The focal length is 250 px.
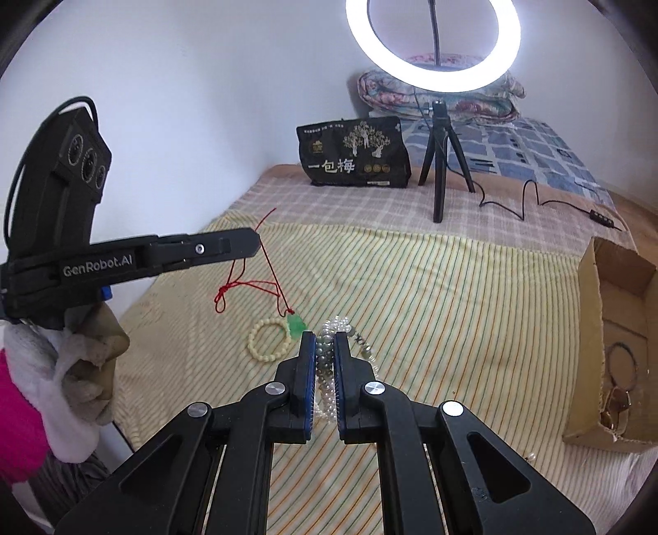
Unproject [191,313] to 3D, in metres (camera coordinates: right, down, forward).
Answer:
(-0.214, 0.064, 0.367)

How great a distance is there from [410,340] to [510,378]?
12.0 centimetres

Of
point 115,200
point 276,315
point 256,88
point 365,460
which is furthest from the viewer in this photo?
point 256,88

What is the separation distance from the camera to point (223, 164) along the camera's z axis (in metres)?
0.561

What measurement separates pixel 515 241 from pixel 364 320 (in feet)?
0.888

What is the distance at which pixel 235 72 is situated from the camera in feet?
1.601

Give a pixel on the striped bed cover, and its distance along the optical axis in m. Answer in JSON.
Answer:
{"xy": [453, 296], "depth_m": 0.277}

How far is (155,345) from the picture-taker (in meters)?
0.336

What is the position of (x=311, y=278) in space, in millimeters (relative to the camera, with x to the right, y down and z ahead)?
(-18, 7, 355)

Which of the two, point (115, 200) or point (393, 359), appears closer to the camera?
point (393, 359)

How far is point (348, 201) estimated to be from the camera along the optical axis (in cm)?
48.3

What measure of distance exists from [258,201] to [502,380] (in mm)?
583

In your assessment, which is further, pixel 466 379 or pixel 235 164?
pixel 235 164

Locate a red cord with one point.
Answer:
(223, 288)

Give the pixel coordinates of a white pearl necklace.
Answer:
[337,325]

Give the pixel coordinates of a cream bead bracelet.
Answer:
(263, 342)

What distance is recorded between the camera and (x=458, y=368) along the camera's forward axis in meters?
0.214

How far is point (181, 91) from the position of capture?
39.3 centimetres

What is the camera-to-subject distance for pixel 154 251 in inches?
3.60

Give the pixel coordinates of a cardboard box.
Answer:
(591, 328)

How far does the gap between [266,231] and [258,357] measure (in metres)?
0.259

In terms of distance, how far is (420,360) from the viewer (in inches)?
9.23
